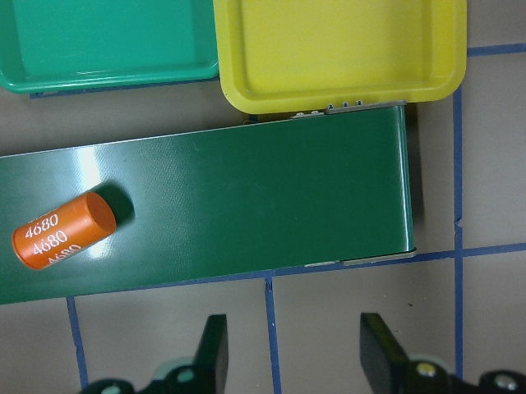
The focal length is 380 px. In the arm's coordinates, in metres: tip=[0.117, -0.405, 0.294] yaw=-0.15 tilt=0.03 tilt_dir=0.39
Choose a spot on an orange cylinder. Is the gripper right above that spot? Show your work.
Orange cylinder: at (71, 227)
Going straight down, the gripper lands at: (271, 231)
Offset right in the image ≈ -0.190 m
Offset up in the image ≈ 0.013 m
Image right, in the arm's axes = (cos(yaw), sin(yaw)) = (cos(-0.15), sin(-0.15)) = (0.989, -0.149)
Image up, in the arm's axes = (-sin(yaw), cos(yaw)) = (0.149, 0.989)
Move = offset right × image right + offset up × image up = -0.190 × (0.989, -0.149) + 0.013 × (0.149, 0.989) = (-0.186, 0.041) m
Goal = tip + move = (0.117, -0.405) + (-0.186, 0.041) = (-0.069, -0.364) m
Length of the move = √((-0.186)² + 0.041²) = 0.190 m
Lined up (within 0.02 m)? 0.190 ≥ 0.02, so no
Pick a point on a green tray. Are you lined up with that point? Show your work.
Green tray: at (307, 190)
Going straight down, the gripper lands at: (271, 231)
Offset right in the image ≈ 0.037 m
Offset up in the image ≈ 0.041 m
Image right, in the arm's axes = (cos(yaw), sin(yaw)) = (cos(-0.15), sin(-0.15)) = (0.989, -0.149)
Image up, in the arm's axes = (-sin(yaw), cos(yaw)) = (0.149, 0.989)
Move = offset right × image right + offset up × image up = 0.037 × (0.989, -0.149) + 0.041 × (0.149, 0.989) = (0.043, 0.035) m
Goal = tip + move = (0.117, -0.405) + (0.043, 0.035) = (0.160, -0.370) m
Length of the move = √(0.043² + 0.035²) = 0.055 m
Lined up (within 0.02 m)? 0.055 ≥ 0.02, so no
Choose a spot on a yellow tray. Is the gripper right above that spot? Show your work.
Yellow tray: at (294, 55)
Going straight down, the gripper lands at: (271, 231)
Offset right in the image ≈ 0.031 m
Offset up in the image ≈ 0.190 m
Image right, in the arm's axes = (cos(yaw), sin(yaw)) = (cos(-0.15), sin(-0.15)) = (0.989, -0.149)
Image up, in the arm's axes = (-sin(yaw), cos(yaw)) = (0.149, 0.989)
Move = offset right × image right + offset up × image up = 0.031 × (0.989, -0.149) + 0.190 × (0.149, 0.989) = (0.059, 0.183) m
Goal = tip + move = (0.117, -0.405) + (0.059, 0.183) = (0.176, -0.222) m
Length of the move = √(0.059² + 0.183²) = 0.192 m
Lined up (within 0.02 m)? 0.192 ≥ 0.02, so no
